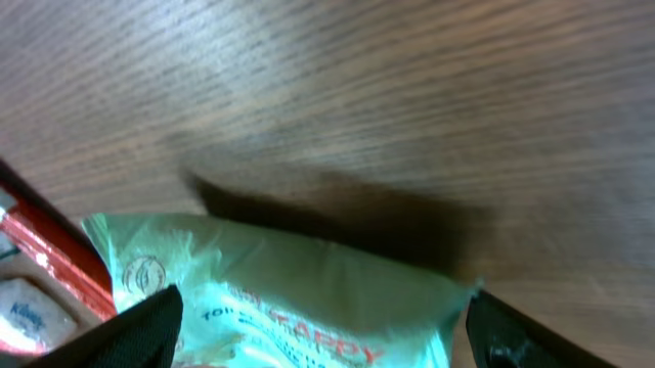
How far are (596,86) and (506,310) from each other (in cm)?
5.2

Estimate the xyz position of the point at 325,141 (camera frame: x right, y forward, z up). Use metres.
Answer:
(0.000, 0.094, 0.012)

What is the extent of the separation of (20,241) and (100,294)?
50mm

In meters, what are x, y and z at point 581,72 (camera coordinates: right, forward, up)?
(0.052, 0.066, 0.022)

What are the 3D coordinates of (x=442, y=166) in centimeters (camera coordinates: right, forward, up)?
(3.0, 8.6, 0.4)

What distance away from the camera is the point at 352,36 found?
78mm

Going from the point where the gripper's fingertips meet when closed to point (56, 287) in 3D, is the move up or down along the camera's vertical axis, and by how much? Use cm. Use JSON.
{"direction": "down", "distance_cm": 3.8}

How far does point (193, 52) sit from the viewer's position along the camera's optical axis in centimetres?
9.4

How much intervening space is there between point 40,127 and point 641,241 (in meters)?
0.21

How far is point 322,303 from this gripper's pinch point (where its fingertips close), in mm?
10

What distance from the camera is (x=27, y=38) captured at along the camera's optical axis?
0.12m

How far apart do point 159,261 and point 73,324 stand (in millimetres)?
222

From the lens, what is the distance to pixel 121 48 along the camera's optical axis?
0.10 m

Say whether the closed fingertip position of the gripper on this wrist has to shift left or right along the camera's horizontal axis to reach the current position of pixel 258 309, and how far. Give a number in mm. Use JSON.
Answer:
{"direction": "left", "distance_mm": 18}

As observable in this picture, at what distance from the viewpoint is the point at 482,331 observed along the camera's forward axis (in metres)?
0.09

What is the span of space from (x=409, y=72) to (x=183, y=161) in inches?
3.29

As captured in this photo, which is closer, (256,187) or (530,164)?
(530,164)

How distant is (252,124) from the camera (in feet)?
0.33

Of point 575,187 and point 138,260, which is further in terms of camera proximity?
point 138,260

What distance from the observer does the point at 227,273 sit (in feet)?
0.30

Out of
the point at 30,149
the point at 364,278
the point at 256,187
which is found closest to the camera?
the point at 364,278

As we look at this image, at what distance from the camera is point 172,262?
0.323 ft

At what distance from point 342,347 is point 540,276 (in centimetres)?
5.9

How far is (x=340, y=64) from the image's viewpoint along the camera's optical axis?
82 millimetres

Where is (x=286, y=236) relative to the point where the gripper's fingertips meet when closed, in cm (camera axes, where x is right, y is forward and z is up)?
(-1.2, 0.7, 1.8)

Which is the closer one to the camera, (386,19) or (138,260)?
(386,19)

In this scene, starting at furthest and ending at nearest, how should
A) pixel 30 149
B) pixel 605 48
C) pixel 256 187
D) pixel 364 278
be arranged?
1. pixel 30 149
2. pixel 256 187
3. pixel 364 278
4. pixel 605 48
